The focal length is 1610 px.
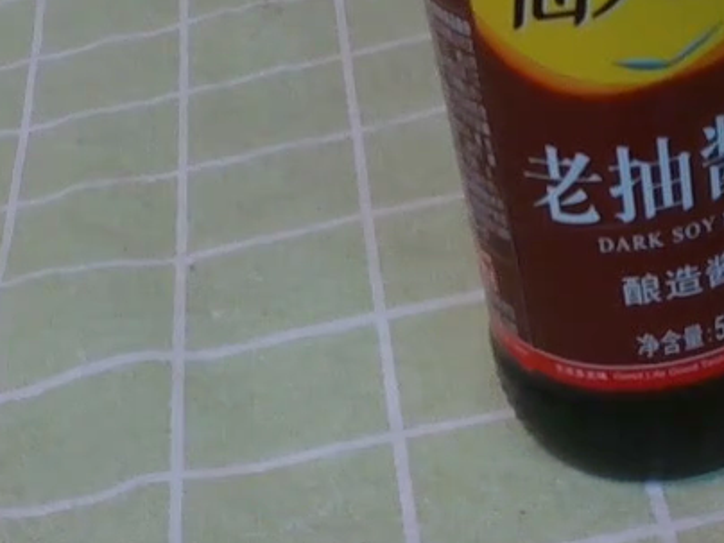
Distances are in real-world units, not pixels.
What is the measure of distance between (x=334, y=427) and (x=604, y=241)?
0.091m

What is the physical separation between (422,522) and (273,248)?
0.103 meters

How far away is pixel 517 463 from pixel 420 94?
14.4 cm

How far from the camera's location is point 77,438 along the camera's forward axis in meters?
0.360

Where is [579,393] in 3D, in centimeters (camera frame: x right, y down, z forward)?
(4.1, 2.3, 30.6)

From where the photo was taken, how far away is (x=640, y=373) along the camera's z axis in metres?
0.299

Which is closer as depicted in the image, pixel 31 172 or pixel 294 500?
pixel 294 500

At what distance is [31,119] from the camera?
47.0 cm

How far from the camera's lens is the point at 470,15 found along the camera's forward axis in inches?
10.24

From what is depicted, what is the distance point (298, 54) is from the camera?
0.469 metres

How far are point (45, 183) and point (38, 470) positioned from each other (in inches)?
4.45

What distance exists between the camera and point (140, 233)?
0.415 metres

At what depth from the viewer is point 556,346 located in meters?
0.302

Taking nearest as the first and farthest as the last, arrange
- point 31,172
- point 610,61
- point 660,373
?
point 610,61 < point 660,373 < point 31,172

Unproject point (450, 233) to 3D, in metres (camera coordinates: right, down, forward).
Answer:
(0.021, -0.009, 0.392)

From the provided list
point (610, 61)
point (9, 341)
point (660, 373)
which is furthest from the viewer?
point (9, 341)

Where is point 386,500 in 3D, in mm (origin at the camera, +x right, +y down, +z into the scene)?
(5, 47, 327)

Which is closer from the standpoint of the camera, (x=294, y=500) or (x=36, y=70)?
(x=294, y=500)

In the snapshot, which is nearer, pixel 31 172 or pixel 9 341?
pixel 9 341

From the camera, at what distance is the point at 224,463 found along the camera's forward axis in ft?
1.129

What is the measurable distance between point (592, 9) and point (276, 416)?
136 millimetres

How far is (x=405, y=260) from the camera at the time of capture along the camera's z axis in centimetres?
38.7
